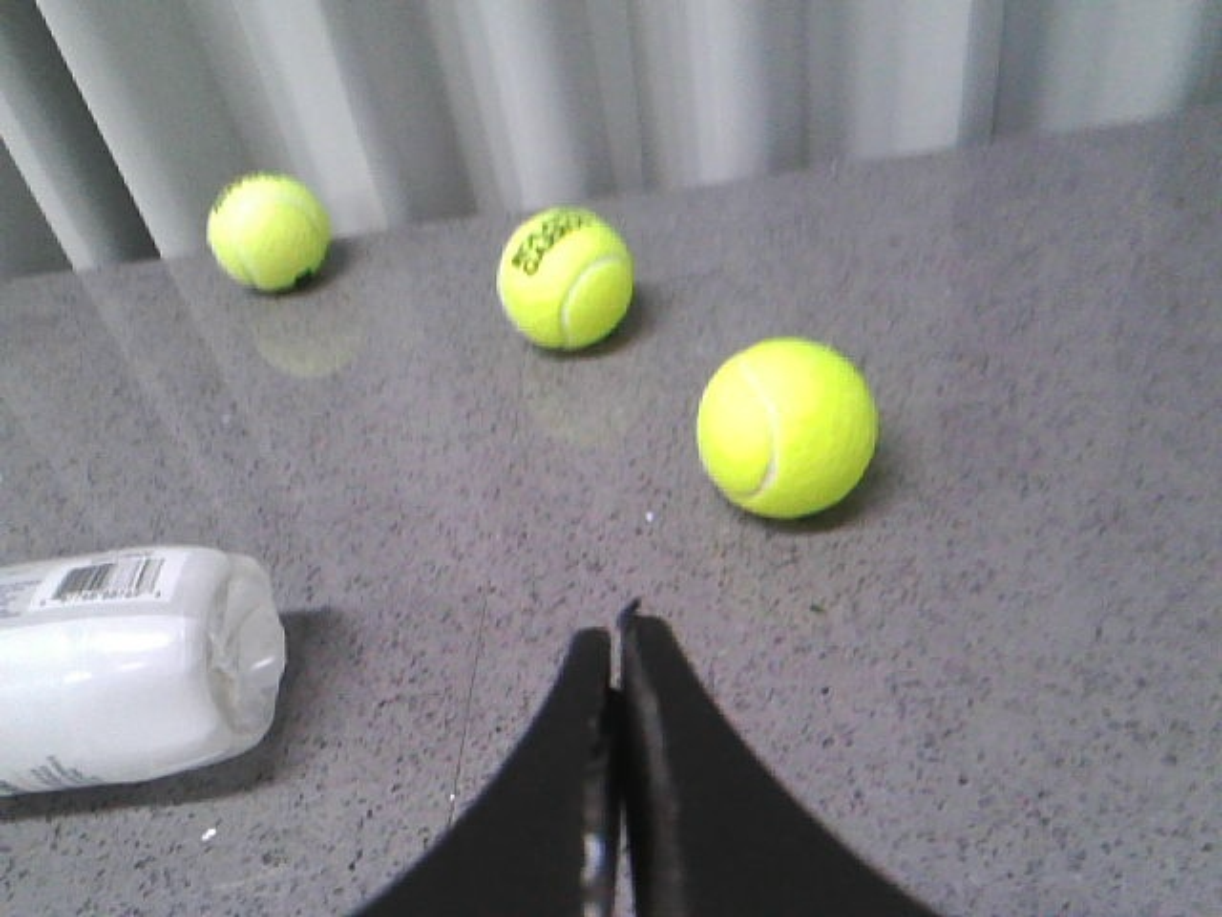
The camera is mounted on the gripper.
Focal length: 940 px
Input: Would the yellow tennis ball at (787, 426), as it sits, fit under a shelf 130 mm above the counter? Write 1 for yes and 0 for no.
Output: 1
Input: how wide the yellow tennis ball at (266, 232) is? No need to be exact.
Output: Around 69 mm
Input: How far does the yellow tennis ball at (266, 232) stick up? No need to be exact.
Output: Around 64 mm
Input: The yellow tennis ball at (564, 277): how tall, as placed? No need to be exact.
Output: Around 65 mm
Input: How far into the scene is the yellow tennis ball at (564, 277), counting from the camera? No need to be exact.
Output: Around 445 mm
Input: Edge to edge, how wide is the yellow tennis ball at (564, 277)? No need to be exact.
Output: Around 67 mm
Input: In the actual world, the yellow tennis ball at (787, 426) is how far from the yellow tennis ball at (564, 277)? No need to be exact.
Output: Around 158 mm
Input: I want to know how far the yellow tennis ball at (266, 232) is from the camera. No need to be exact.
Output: Around 547 mm
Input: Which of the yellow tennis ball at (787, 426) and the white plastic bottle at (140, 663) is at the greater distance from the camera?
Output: The yellow tennis ball
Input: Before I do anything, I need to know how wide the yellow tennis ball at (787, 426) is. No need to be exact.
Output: Around 66 mm
